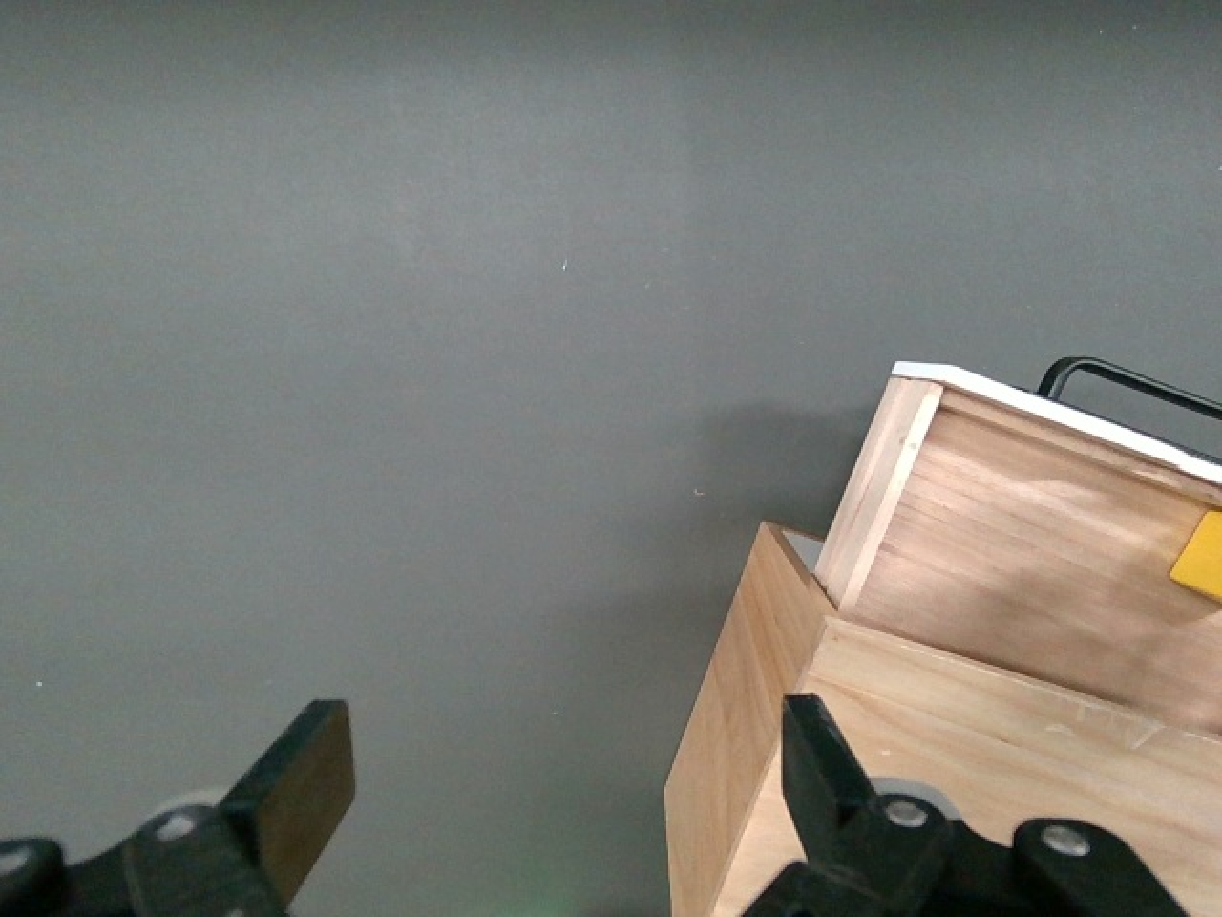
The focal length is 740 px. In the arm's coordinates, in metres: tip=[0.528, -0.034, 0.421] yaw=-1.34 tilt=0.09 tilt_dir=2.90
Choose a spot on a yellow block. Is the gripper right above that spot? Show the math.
Yellow block: pixel (1190, 574)
Going straight down, the gripper lands at: (625, 455)
Gap right in the picture: about 0.341 m
Gap up in the picture: about -0.051 m
Picture right, in the arm's axes = (cos(yaw), sin(yaw)) = (cos(-1.34), sin(-1.34)) = (0.229, -0.973)
Picture up, in the arm's axes = (-sin(yaw), cos(yaw)) = (0.973, 0.229)
Move = gap right * picture right + gap up * picture up = 0.341 * (0.229, -0.973) + (-0.051) * (0.973, 0.229) = (0.028, -0.343) m
Goal = tip + move = (0.528, -0.034) + (0.028, -0.343) = (0.556, -0.377) m
Distance to move = sqrt(0.028^2 + (-0.343)^2) = 0.344 m
Lined up (within 0.02 m)? 0.344 >= 0.02, so no
